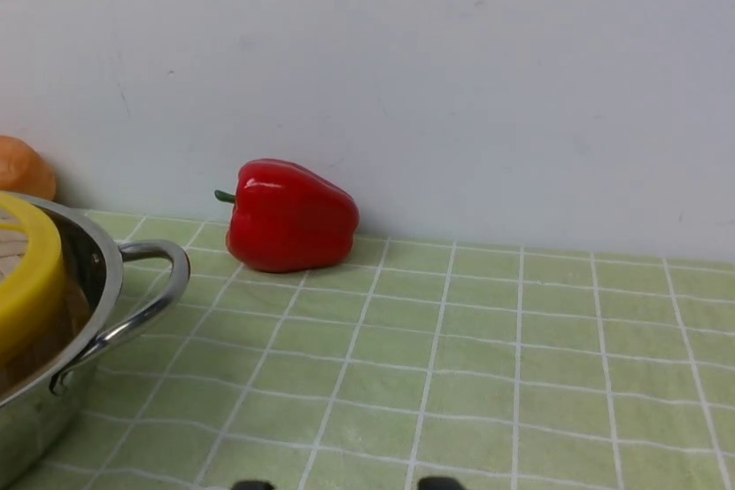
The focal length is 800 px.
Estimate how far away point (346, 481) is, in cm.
38.1
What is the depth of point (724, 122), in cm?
51.6
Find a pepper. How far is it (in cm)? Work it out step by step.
Position in the image: (293, 222)
Edge pixels: (229, 222), (354, 203)
Apparent size = √((354 - 229)² + (222 - 203)²) = 126 px
True size ≈ 8.8 cm
Depth = focal length × true size / apparent size = 800 × 8.8 / 126 = 55.9 cm
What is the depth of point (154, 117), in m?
0.599
